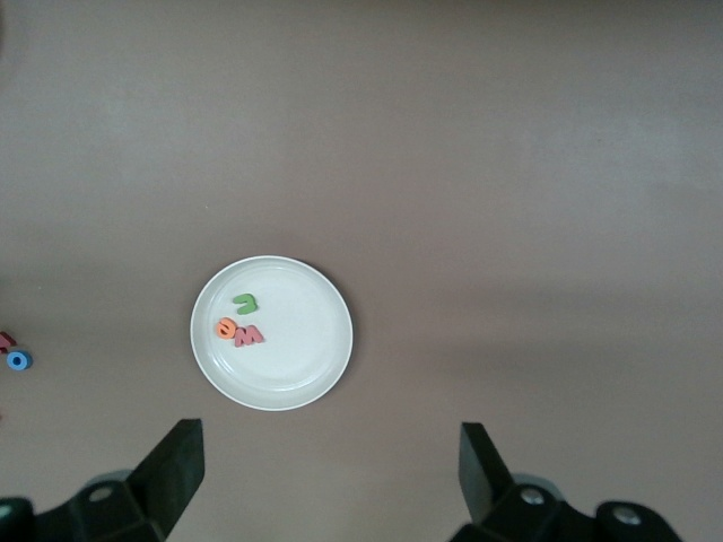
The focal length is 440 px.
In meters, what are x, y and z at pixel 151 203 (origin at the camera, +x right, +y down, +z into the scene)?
(-0.258, -0.084, 0.528)

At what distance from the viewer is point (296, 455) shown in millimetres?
592

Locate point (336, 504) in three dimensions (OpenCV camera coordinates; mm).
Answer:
(-40, 323, 606)

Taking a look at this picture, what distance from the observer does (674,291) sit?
0.550m

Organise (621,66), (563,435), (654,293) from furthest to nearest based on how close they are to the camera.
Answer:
(563,435)
(654,293)
(621,66)

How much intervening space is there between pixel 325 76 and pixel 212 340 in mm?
349

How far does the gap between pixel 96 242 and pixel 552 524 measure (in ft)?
1.917

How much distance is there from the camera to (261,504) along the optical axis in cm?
60.6

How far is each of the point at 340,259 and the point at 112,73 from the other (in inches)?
13.40

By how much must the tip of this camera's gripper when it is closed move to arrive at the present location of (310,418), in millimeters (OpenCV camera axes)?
(-62, 134, 417)

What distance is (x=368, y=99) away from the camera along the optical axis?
0.508 m

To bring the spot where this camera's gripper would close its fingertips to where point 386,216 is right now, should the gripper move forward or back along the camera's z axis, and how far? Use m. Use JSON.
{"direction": "forward", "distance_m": 0.369}

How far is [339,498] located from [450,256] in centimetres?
36.8

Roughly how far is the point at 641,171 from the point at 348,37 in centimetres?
38.3

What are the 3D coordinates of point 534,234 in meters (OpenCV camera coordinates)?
(0.210, -0.048, 0.537)

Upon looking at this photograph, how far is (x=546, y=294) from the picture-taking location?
551mm

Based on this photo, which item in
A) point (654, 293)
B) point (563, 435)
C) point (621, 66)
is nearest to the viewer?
point (621, 66)

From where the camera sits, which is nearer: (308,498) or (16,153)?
(16,153)

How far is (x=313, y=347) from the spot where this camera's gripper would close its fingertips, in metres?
0.397

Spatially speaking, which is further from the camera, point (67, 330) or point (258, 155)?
point (67, 330)

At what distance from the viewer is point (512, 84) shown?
50.6 cm

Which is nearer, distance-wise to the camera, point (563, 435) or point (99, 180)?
point (99, 180)

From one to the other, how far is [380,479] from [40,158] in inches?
23.34

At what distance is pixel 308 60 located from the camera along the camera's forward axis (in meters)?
0.500

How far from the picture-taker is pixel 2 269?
541 mm

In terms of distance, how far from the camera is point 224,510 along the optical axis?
1.996 feet

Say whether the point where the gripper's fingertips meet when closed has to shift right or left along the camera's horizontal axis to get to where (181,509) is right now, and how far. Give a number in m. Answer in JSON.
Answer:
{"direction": "left", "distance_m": 0.044}
